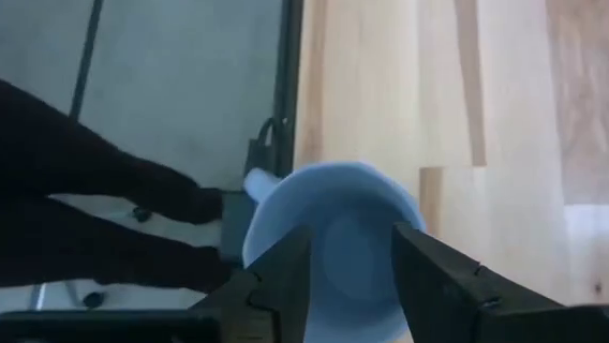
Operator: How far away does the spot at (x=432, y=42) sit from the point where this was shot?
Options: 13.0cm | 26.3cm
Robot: 26.3cm
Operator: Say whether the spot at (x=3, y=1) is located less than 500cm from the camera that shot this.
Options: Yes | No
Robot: Yes
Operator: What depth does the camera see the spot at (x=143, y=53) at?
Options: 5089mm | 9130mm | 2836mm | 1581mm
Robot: 1581mm
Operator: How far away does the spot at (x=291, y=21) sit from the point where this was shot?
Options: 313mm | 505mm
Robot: 313mm
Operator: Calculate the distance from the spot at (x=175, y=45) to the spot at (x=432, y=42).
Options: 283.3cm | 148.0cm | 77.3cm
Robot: 148.0cm
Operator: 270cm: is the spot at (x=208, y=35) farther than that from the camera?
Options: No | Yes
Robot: No
